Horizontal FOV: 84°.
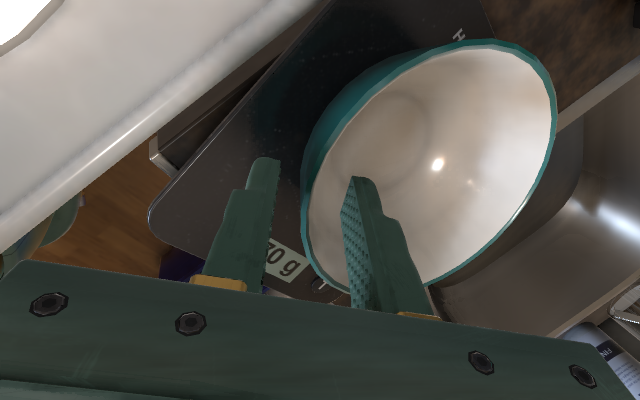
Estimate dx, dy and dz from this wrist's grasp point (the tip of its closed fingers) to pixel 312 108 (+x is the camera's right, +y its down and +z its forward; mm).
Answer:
(-1, -44, 42)

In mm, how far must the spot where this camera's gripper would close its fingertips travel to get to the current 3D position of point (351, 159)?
72

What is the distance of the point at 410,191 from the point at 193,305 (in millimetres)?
201

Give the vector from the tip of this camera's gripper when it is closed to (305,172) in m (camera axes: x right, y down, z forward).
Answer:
(-0.003, -0.007, 0.004)

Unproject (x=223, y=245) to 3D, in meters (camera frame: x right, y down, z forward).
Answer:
(-0.025, 0.012, 0.093)

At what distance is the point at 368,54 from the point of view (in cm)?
18.9

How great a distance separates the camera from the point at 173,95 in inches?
6.56

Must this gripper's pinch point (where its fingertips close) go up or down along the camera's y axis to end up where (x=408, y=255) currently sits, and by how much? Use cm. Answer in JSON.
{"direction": "down", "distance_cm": 2.2}

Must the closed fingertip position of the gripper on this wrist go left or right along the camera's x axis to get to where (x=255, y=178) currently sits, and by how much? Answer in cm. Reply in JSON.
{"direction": "left", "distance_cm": 1.9}

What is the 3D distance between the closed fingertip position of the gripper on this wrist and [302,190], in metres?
0.006

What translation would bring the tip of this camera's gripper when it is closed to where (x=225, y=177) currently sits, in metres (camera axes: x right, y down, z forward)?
(-0.049, -0.007, 0.045)

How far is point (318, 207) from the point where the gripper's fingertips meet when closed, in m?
0.050

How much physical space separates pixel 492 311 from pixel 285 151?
2.016 ft

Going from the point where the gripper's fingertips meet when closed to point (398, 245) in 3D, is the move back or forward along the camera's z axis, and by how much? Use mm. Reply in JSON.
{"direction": "back", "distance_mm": 40}

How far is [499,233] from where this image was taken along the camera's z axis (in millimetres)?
218

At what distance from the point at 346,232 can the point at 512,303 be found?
2.117 feet

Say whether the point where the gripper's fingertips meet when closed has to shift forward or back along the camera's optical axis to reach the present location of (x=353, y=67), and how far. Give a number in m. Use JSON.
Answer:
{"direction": "forward", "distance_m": 0.037}

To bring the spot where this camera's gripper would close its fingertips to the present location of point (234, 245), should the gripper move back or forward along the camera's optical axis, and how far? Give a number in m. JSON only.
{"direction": "back", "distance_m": 0.059}

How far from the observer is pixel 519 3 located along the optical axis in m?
0.227

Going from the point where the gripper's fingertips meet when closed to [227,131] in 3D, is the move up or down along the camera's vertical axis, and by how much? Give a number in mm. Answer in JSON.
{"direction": "up", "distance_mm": 30}
